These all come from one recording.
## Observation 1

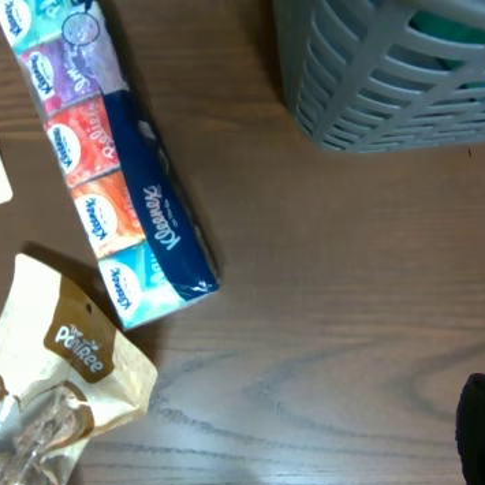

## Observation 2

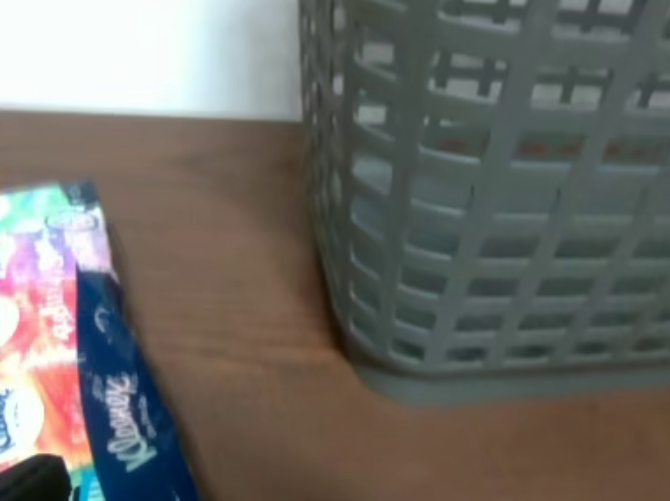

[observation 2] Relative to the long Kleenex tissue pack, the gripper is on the right.
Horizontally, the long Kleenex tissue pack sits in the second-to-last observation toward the left.
